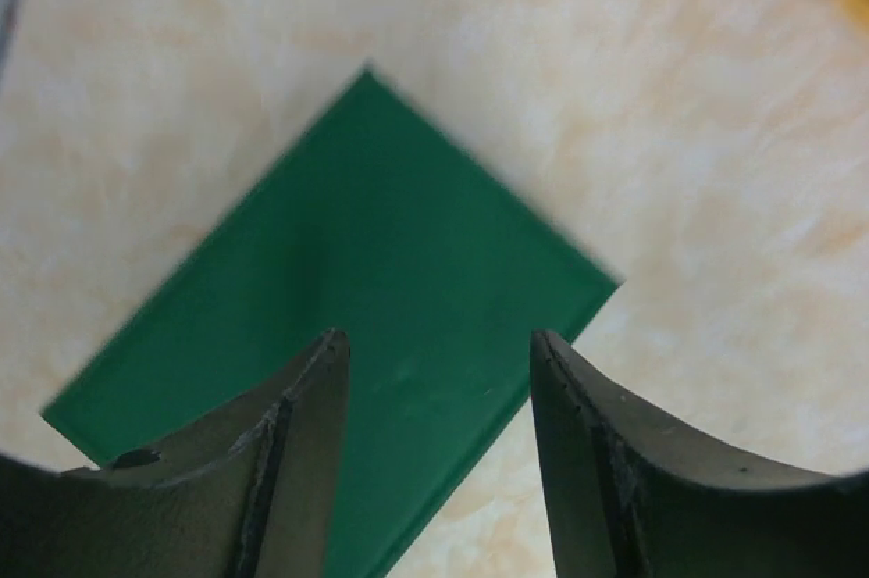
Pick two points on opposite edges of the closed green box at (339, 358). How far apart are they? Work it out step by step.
Actual size ≈ 17.1 cm
Opposite edges: (204, 242), (469, 470)
Size in the image = sqrt((469 - 204)^2 + (470 - 242)^2) = 350 px
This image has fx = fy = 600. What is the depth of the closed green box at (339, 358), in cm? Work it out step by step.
Distance from the camera = focal length * actual size / size in the image = 600 * 17.1 / 350 = 29.3 cm
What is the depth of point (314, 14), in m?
0.404
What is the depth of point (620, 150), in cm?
41.0
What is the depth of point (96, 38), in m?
0.389
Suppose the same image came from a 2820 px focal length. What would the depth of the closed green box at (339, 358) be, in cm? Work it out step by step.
Distance from the camera = focal length * actual size / size in the image = 2820 * 17.1 / 350 = 137.8 cm
